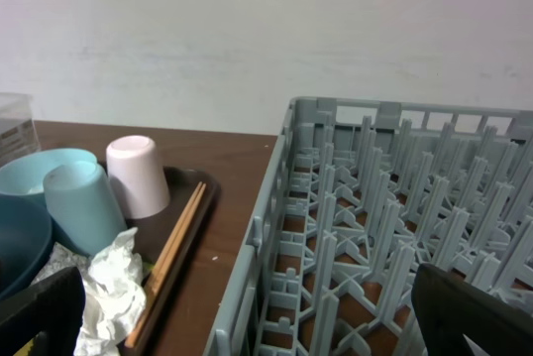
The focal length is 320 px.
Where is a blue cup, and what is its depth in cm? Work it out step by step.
Location: (81, 203)
Edges: (54, 218), (114, 196)
Size in the image = √((114 − 54)² + (218 − 196)²) = 64 px
Real size ≈ 5.9 cm
Distance = focal length × real size ÷ size in the image = 320 × 5.9 ÷ 64 = 29.5 cm
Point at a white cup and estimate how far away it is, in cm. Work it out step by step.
Location: (135, 166)
Edges: (126, 136), (147, 216)
Size in the image = √((147 − 126)² + (216 − 136)²) = 83 px
Real size ≈ 10.0 cm
Distance = focal length × real size ÷ size in the image = 320 × 10.0 ÷ 83 = 38.6 cm
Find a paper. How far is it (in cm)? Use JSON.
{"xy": [112, 272], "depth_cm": 27.5}
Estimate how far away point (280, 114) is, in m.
0.602
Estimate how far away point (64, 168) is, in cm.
32.5
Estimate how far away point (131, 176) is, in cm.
36.0
